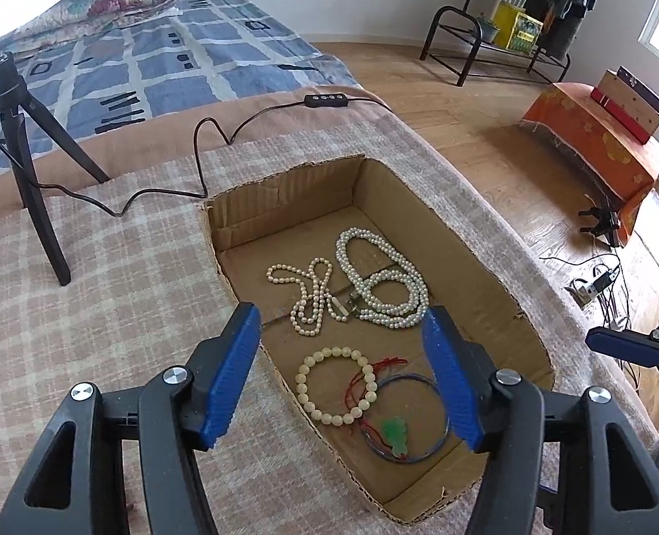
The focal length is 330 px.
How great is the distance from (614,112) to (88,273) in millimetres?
2017

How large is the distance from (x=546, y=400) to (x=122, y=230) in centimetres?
33.6

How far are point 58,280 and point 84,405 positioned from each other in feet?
0.84

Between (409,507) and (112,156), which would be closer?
(409,507)

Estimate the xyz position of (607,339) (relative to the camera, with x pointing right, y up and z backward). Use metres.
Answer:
(0.162, -0.049, -0.144)

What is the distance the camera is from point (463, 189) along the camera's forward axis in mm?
385

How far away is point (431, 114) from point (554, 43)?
1.46 m

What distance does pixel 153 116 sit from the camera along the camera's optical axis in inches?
15.94

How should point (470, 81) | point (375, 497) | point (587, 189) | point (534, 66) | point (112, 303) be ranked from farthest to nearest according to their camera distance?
point (534, 66)
point (470, 81)
point (587, 189)
point (112, 303)
point (375, 497)

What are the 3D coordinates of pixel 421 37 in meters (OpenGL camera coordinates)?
(0.584, 1.442, -1.699)

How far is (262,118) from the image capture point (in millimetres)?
412

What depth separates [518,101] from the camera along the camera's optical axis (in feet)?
5.20

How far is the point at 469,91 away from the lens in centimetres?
145.9

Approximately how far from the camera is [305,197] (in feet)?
0.98

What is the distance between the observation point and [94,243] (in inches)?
10.34

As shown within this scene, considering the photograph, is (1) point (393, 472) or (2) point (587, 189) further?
(2) point (587, 189)

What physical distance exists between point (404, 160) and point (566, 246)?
0.85 m

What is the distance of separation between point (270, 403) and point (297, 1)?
1668 mm

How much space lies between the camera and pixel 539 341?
0.22 meters

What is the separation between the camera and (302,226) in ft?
1.03

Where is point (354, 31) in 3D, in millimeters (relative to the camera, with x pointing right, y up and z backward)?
(129, 1276, -1492)

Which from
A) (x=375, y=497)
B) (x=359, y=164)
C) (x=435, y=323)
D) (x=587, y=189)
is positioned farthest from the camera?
(x=587, y=189)
